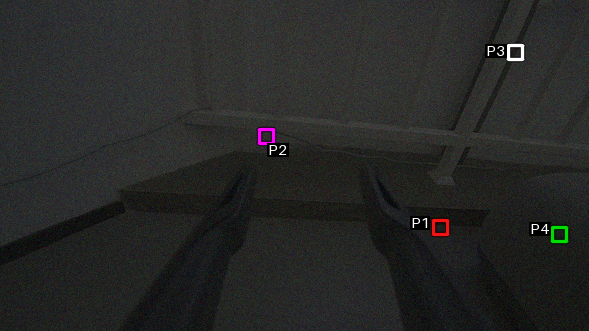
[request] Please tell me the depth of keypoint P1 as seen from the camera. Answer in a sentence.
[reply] Along the camera's viewing axis, keypoint P1 is 32.1 inches out.
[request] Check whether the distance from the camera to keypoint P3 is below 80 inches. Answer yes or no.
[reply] Yes
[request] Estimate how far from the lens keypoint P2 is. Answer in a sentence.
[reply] The distance between the lens and keypoint P2 is 38.8 inches.
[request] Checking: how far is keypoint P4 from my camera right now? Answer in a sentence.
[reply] From the look of it, keypoint P4 is 17.8 inches from the camera.
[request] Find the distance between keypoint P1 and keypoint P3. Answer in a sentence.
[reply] Keypoint P1 and keypoint P3 sit about 25.9 inches from each other.
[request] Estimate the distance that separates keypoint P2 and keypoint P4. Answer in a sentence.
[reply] Taking depth into account, keypoint P2 and keypoint P4 are 32.5 inches apart.
